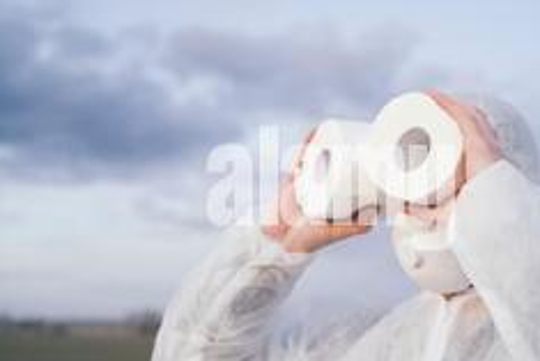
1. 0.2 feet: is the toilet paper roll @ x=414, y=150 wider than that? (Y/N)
Y
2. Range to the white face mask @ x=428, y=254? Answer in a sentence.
Seen from the camera, the white face mask @ x=428, y=254 lies at a depth of 5.6 feet.
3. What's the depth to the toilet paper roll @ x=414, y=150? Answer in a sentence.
The distance between the lens and the toilet paper roll @ x=414, y=150 is 5.3 feet.
